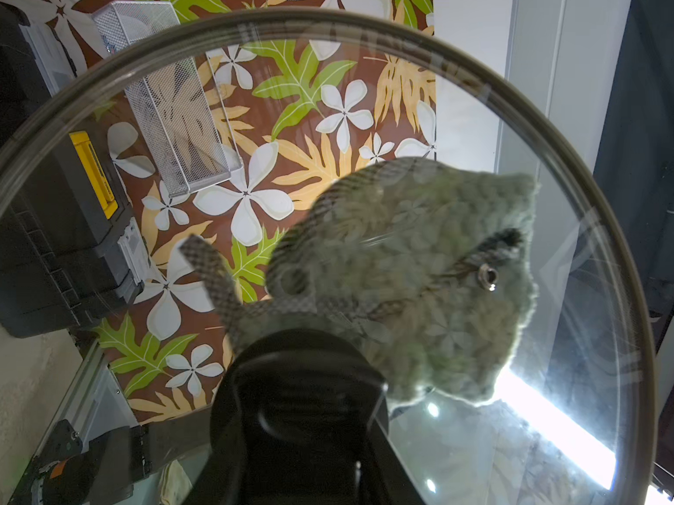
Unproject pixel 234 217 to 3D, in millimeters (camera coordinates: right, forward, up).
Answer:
(-240, 658, 76)

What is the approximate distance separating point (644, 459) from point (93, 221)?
55.7cm

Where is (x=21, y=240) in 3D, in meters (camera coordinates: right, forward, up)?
(-0.425, 0.352, 0.015)

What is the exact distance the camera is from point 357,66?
67.1 cm

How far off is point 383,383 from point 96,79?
150mm

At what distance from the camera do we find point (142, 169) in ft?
1.838

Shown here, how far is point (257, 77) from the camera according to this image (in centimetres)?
59.3

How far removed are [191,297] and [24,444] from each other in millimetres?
351

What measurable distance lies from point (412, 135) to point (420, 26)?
225 millimetres

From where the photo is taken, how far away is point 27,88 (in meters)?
0.312

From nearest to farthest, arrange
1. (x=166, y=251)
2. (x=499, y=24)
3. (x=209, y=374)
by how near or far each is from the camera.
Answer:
(x=166, y=251) < (x=209, y=374) < (x=499, y=24)

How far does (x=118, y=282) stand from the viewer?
431mm

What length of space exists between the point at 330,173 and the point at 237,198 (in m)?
0.229

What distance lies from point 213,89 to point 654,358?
675 millimetres

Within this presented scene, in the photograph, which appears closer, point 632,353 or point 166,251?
point 632,353

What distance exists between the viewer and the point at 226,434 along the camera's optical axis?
7.6 centimetres

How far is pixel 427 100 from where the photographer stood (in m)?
0.763

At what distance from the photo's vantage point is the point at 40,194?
34.8 centimetres

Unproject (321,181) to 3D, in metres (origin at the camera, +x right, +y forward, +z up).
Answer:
(-0.041, 0.714, 0.162)

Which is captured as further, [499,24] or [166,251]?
[499,24]

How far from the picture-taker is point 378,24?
119 mm

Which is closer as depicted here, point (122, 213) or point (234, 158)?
point (122, 213)

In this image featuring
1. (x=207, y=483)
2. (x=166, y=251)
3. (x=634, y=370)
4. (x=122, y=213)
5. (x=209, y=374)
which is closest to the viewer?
(x=207, y=483)
